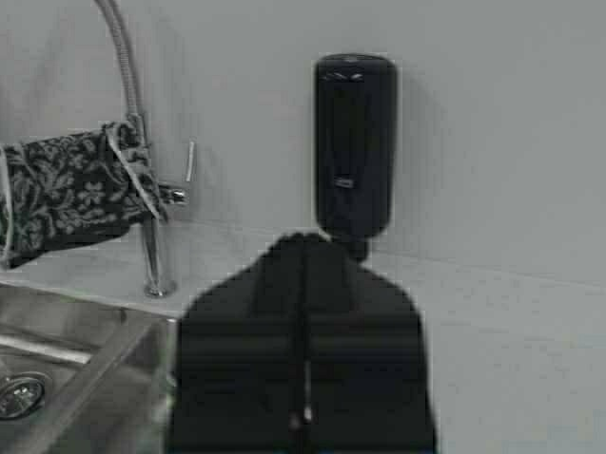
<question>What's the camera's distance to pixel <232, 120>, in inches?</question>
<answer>about 34.7 inches</answer>
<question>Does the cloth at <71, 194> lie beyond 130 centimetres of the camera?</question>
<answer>no</answer>
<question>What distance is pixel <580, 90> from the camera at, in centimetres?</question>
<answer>about 72.2 centimetres</answer>
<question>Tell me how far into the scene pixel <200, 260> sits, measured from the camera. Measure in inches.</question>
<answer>about 39.5 inches</answer>
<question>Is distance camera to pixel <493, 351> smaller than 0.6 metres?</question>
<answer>no</answer>
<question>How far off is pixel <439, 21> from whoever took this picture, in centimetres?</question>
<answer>about 73.7 centimetres</answer>
